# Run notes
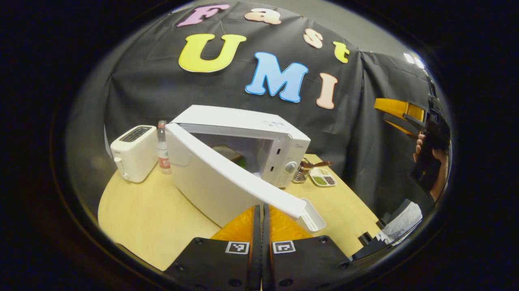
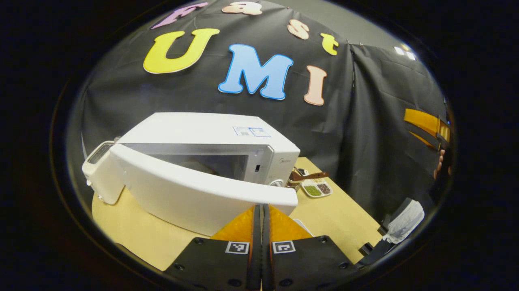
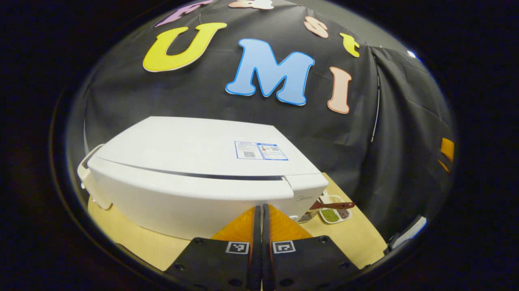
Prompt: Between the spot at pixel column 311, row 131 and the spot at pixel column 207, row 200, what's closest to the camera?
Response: spot at pixel column 207, row 200

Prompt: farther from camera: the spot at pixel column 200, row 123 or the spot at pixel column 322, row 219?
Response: spot at pixel column 322, row 219

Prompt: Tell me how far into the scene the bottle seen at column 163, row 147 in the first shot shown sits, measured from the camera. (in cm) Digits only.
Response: 38.1

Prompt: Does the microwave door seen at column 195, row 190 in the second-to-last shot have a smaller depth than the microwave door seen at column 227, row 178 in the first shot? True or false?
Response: True.

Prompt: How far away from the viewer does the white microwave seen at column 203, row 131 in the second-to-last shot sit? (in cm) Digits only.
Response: 27.9

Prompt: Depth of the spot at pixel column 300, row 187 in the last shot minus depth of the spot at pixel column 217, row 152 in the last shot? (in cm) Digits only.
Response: -3.1

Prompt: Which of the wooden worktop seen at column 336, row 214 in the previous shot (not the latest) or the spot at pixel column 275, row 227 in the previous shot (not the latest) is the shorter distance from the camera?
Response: spot at pixel column 275, row 227 in the previous shot (not the latest)

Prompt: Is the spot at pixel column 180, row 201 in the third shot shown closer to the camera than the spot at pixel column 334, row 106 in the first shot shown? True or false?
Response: True.

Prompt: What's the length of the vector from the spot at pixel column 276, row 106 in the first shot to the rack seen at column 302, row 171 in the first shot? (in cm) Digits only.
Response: 45.2

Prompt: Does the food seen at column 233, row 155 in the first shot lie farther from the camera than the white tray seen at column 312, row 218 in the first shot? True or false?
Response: True.

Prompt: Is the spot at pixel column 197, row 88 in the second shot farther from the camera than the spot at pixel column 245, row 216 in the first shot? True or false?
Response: True.

